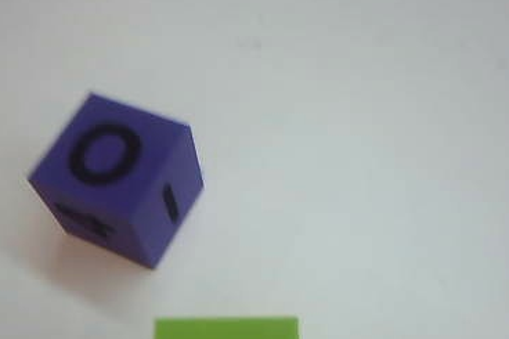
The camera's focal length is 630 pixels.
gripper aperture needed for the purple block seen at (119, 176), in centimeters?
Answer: 6.7 centimeters
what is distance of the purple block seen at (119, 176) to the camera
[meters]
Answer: 0.257 meters
